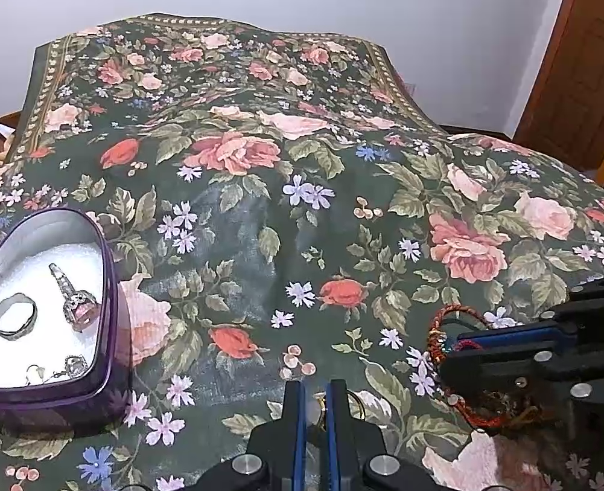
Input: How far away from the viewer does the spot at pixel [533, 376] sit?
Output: The depth of the spot at pixel [533, 376] is 10.6 centimetres.
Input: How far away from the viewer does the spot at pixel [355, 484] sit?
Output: The depth of the spot at pixel [355, 484] is 6.8 centimetres.
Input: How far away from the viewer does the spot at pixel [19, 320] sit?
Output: The depth of the spot at pixel [19, 320] is 11.6 centimetres.
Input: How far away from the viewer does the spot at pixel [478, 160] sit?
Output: The depth of the spot at pixel [478, 160] is 28.9 centimetres.
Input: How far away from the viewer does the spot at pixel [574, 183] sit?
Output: The depth of the spot at pixel [574, 183] is 25.0 centimetres.
